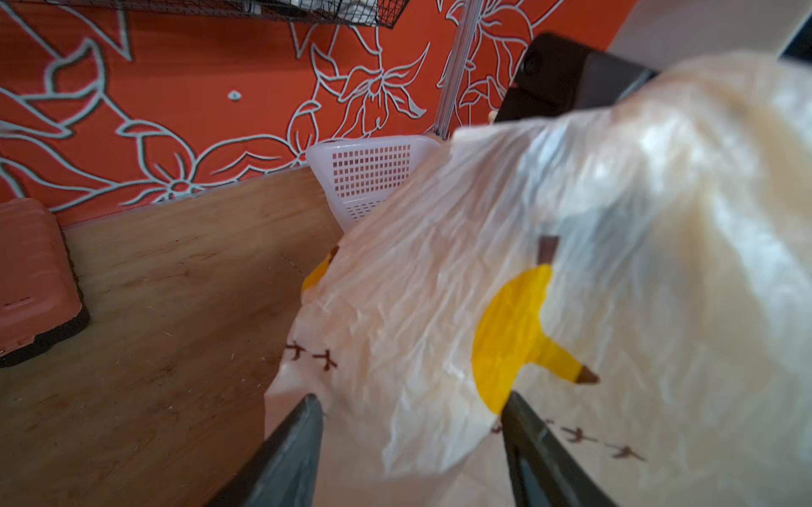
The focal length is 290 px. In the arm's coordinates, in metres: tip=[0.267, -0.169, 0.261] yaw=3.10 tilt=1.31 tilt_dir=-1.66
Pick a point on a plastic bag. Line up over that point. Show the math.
Plastic bag: pixel (666, 185)
Going straight down, the gripper lands: below the image
Error right in the image ~ 0.038 m
Error up in the image ~ 0.014 m
Image right, in the arm's axes = (cos(yaw), sin(yaw)) = (cos(3.10), sin(3.10)) = (-0.999, 0.042)
Image up, in the arm's axes = (-sin(yaw), cos(yaw)) = (-0.042, -0.999)
Move = error right * image right + error up * image up = 0.038 * (-0.999, 0.042) + 0.014 * (-0.042, -0.999) = (-0.039, -0.012) m
Goal = tip + move = (0.267, -0.169) + (-0.039, -0.012) = (0.228, -0.181) m
Length of the move = sqrt((-0.039)**2 + (-0.012)**2) = 0.041 m
Lined up already (within 0.02 m)? 0.041 >= 0.02, so no
